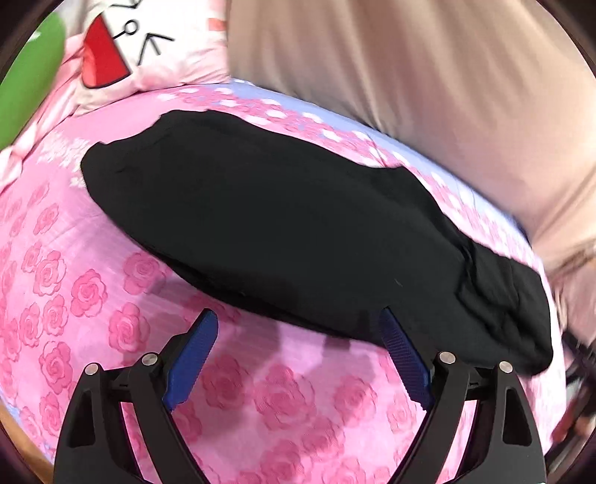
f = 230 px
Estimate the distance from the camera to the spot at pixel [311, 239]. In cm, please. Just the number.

17.0

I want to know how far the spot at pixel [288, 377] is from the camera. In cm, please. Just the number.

12.5

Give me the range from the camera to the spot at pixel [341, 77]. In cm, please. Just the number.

37.4

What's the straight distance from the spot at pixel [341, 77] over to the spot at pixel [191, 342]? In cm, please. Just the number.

50.7

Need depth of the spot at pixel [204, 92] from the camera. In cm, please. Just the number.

34.6

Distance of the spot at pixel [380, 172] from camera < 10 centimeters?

no

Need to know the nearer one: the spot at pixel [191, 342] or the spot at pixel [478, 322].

spot at pixel [191, 342]

